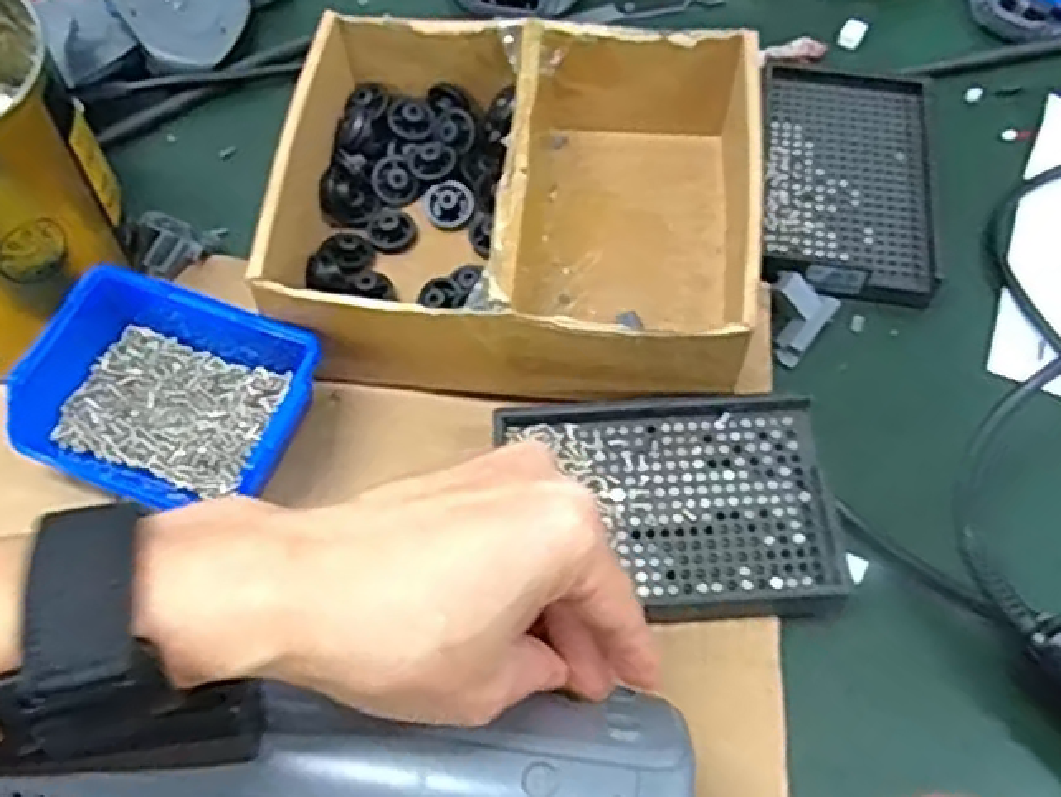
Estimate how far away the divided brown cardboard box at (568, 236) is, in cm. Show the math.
Edge pixels: (261, 204), (762, 204)
Real size ≈ 23.0 cm
Size in the image = 762 - 261 = 501 px
Focal length ≈ 950 px
Distance from the camera = focal length · real size / size in the image = 950 · 23.0 / 501 = 43.6 cm
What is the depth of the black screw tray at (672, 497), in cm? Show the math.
Edge pixels: (492, 440), (812, 423)
Real size ≈ 13.1 cm
Size in the image = √((812 - 492)² + (440 - 423)²) = 320 px
Distance from the camera = focal length · real size / size in the image = 950 · 13.1 / 320 = 38.9 cm
